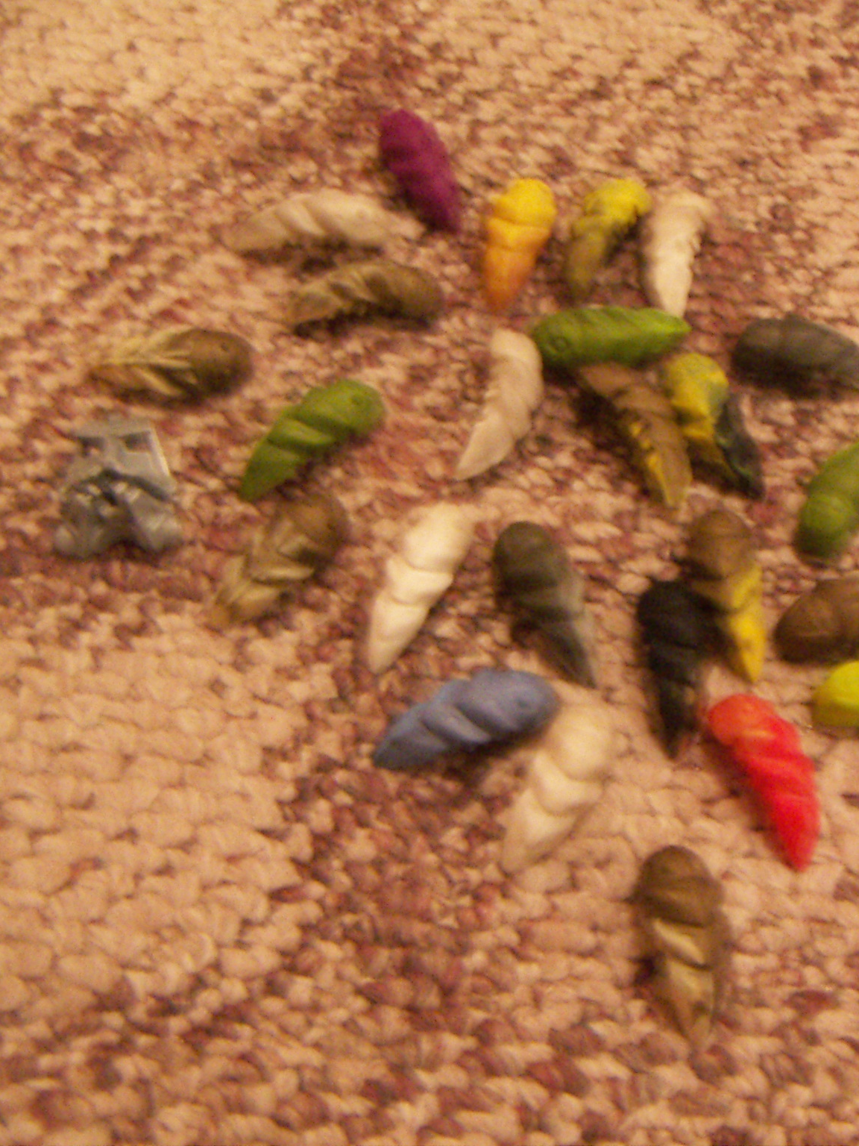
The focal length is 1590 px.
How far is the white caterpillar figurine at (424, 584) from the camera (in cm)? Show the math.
Endpoints: (470, 507), (370, 669)
Actual size ≈ 5.4 cm
Size in pixels = √((470 - 370)² + (669 - 507)²) = 190 px
Distance = focal length × actual size / size in pixels = 1590 × 5.4 / 190 = 45.2 cm
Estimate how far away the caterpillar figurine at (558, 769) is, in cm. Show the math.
Endpoints: (590, 697), (514, 874)
Actual size ≈ 5.0 cm
Size in pixels = √((590 - 514)² + (874 - 697)²) = 193 px
Distance = focal length × actual size / size in pixels = 1590 × 5.0 / 193 = 41.2 cm
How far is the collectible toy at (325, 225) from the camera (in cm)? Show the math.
Endpoints: (230, 233), (422, 225)
Actual size ≈ 6.3 cm
Size in pixels = √((422 - 230)² + (233 - 225)²) = 192 px
Distance = focal length × actual size / size in pixels = 1590 × 6.3 / 192 = 52.2 cm
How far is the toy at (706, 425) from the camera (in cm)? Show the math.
Endpoints: (691, 352), (752, 496)
Actual size ≈ 4.3 cm
Size in pixels = √((752 - 691)² + (496 - 352)²) = 156 px
Distance = focal length × actual size / size in pixels = 1590 × 4.3 / 156 = 43.8 cm
